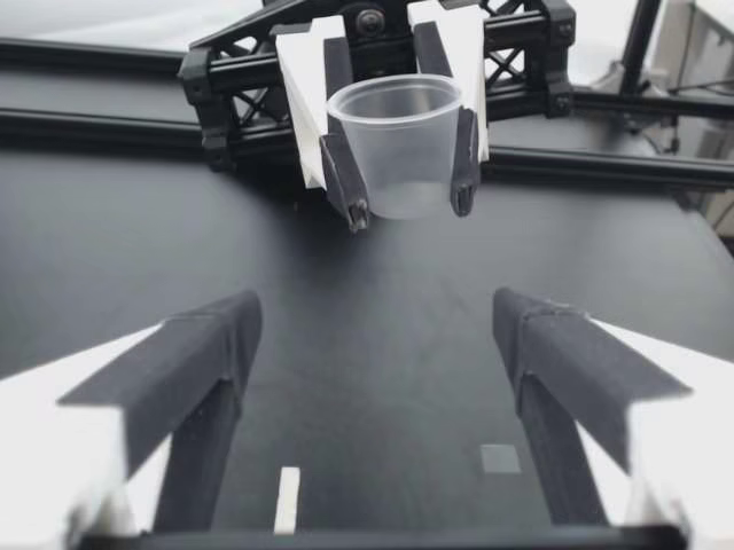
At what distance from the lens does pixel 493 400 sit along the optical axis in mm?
402

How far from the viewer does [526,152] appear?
24.54 inches

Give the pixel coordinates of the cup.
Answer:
(396, 138)

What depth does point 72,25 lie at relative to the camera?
2.700ft

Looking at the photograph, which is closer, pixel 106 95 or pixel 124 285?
pixel 124 285

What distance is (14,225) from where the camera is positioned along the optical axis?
1.651 feet

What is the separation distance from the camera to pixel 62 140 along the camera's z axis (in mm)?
610

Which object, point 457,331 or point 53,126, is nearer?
point 457,331

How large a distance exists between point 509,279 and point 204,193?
0.241m

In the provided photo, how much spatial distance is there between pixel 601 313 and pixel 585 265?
5.6 cm

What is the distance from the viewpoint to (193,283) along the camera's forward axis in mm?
466

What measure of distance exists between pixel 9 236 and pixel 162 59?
31.0cm

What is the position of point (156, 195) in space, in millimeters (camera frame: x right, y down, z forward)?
(-176, -57, 551)

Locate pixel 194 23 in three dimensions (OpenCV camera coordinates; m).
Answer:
(-0.227, -0.288, 0.849)

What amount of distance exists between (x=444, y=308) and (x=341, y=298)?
6.6cm

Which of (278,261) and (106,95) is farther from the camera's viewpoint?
(106,95)

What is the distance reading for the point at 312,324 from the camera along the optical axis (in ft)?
1.453

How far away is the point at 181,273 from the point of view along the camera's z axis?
1.557ft
